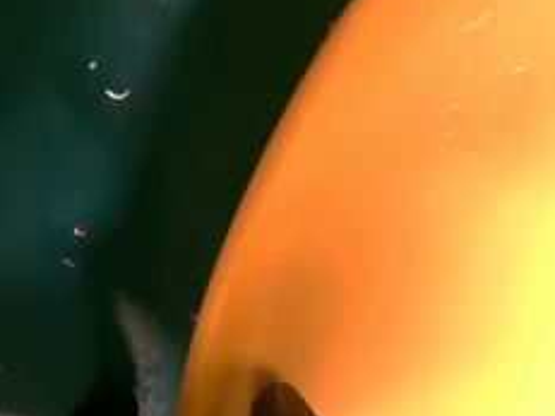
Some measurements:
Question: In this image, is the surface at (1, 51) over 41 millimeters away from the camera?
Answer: yes

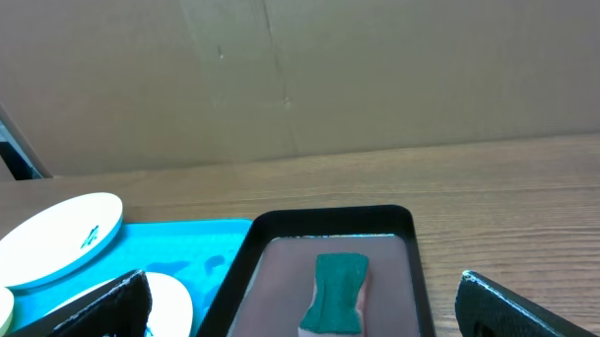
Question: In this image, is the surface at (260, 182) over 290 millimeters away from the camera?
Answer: yes

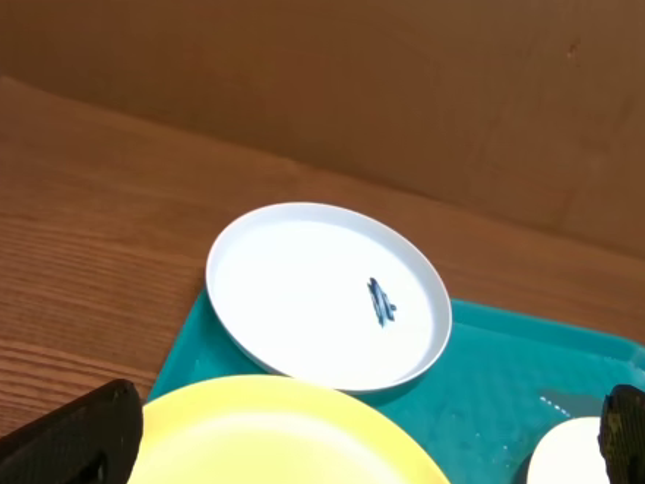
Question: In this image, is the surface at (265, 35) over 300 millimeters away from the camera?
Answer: yes

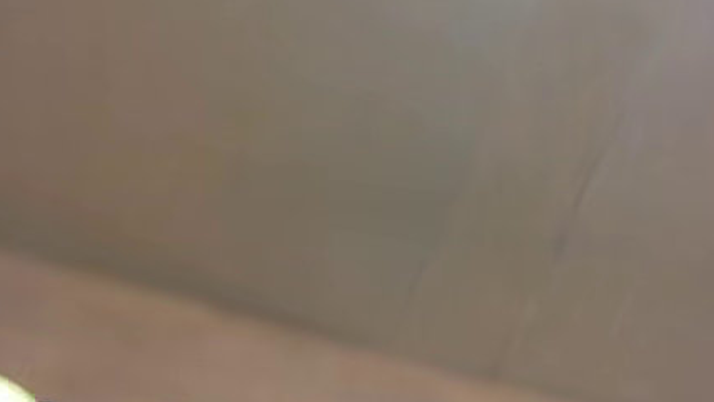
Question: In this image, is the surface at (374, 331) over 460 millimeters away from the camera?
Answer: yes

